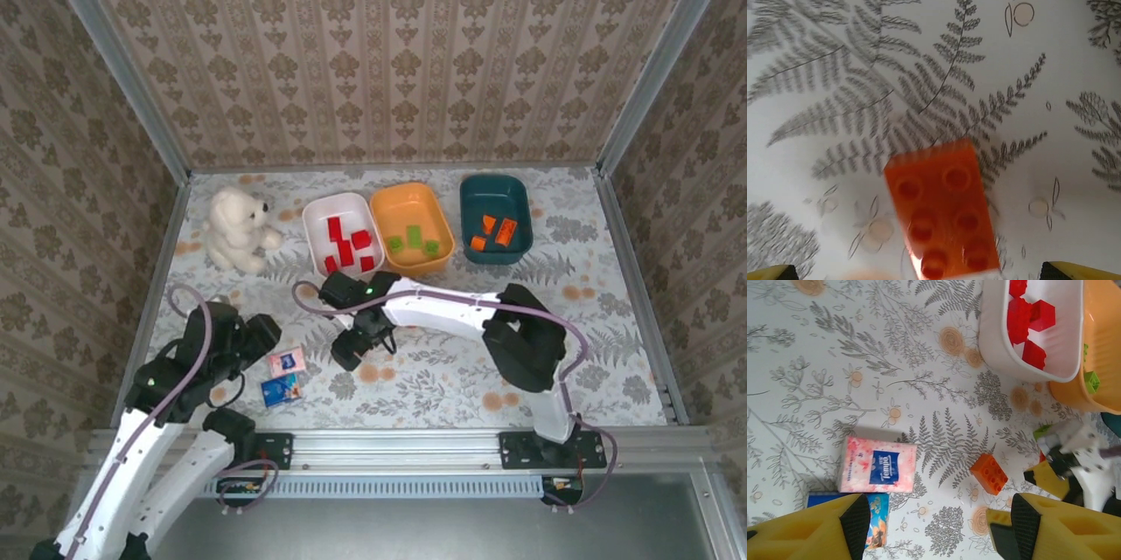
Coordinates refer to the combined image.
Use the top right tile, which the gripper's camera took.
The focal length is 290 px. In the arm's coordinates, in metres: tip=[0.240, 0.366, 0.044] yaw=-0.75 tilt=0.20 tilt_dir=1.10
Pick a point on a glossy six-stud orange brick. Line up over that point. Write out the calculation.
Glossy six-stud orange brick: at (940, 211)
Going straight down, the gripper lands at: (921, 255)
Offset right in the image: about 0.007 m
Offset up in the image: about 0.017 m
Image right, in the arm's axes = (cos(yaw), sin(yaw)) = (cos(-0.75), sin(-0.75)) = (0.732, -0.682)
Image up, in the arm's axes = (-sin(yaw), cos(yaw)) = (0.682, 0.732)
Move = offset right * image right + offset up * image up = 0.007 * (0.732, -0.682) + 0.017 * (0.682, 0.732) = (0.017, 0.008) m
Goal = tip + move = (0.240, 0.366) + (0.017, 0.008) = (0.257, 0.374) m
Length of the move = sqrt(0.017^2 + 0.008^2) = 0.019 m
Lined up to begin with (within 0.02 m)? 0.019 < 0.02, so yes
